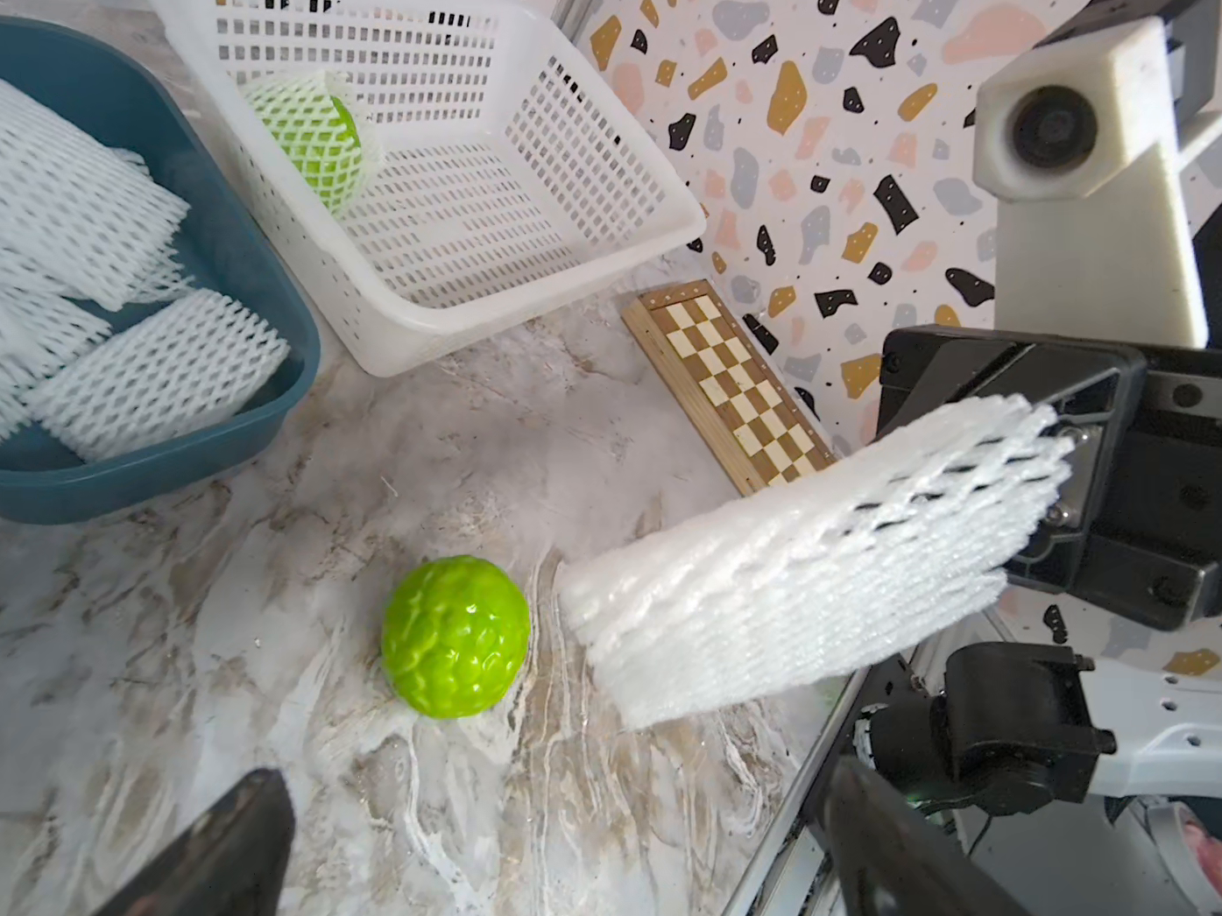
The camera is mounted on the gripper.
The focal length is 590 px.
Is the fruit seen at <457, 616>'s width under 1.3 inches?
No
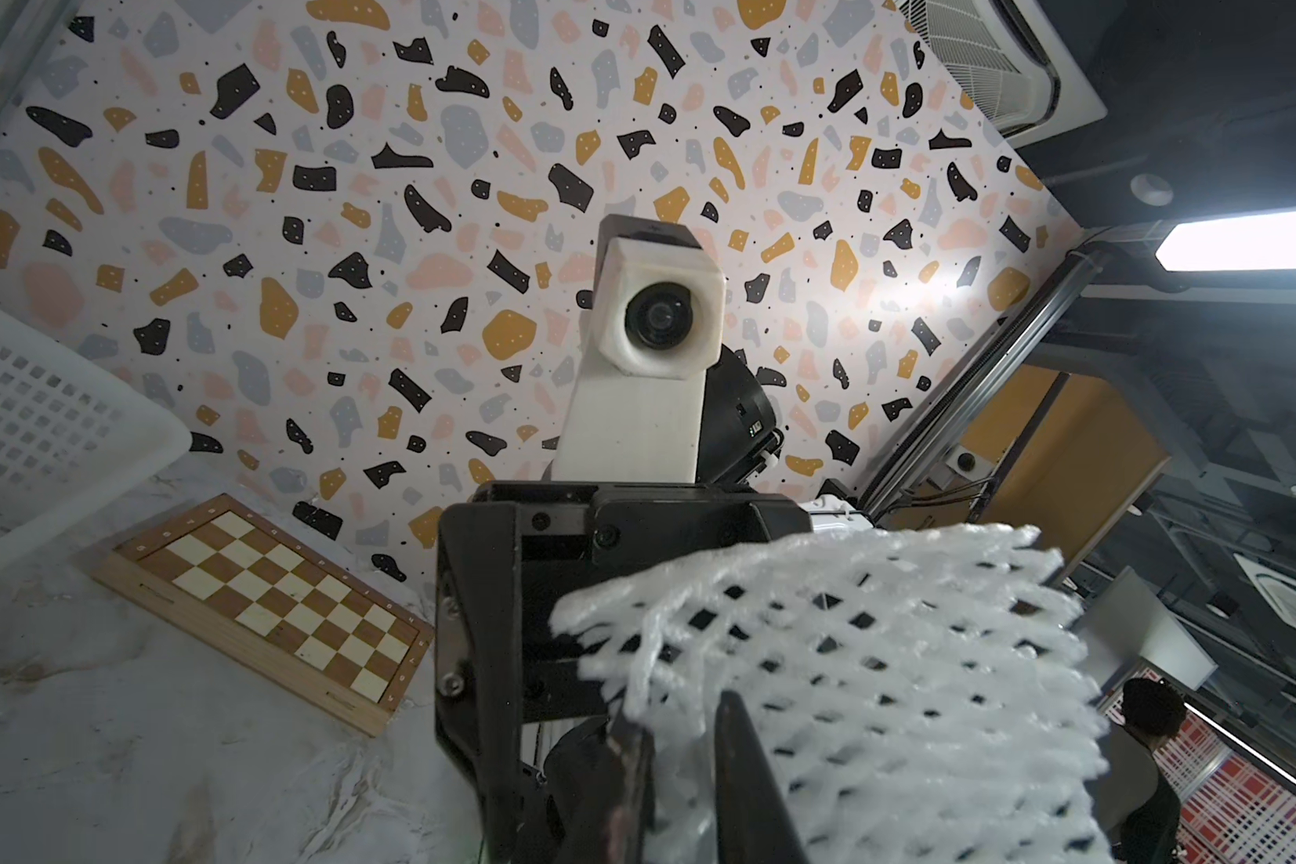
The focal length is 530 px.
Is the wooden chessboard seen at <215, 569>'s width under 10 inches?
Yes
